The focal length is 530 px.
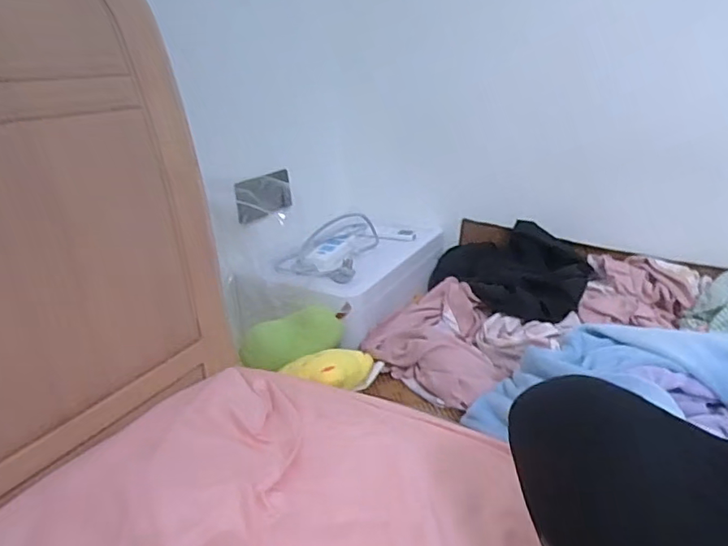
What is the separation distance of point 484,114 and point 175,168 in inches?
32.18

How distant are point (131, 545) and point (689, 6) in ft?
4.498

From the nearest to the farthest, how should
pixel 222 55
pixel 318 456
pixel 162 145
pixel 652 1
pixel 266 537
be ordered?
pixel 266 537 → pixel 318 456 → pixel 162 145 → pixel 222 55 → pixel 652 1

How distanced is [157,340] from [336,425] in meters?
0.260

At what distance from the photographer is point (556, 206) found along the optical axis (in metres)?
1.266

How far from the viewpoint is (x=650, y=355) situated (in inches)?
29.24

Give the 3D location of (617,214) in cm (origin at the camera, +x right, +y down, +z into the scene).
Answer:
(60.1, -13.7, 125.8)

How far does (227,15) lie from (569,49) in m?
0.746

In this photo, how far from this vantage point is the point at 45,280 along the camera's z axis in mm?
514

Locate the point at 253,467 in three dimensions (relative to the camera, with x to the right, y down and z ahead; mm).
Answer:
(-113, 197, 540)

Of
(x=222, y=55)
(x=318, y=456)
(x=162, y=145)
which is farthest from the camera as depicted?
(x=222, y=55)

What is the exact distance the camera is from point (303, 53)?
3.608 ft

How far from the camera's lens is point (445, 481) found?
1.739ft

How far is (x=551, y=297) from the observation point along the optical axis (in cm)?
92.0

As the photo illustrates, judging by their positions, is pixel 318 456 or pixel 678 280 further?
pixel 678 280

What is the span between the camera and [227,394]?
2.142ft

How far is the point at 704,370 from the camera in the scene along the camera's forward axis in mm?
721

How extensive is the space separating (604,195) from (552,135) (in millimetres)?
189

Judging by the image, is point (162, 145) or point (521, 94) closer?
point (162, 145)

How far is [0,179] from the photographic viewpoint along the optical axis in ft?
1.552

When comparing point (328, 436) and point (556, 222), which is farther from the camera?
point (556, 222)

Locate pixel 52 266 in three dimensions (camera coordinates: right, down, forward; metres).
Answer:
(-0.304, -0.006, 0.518)

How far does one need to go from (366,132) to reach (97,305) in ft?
2.401
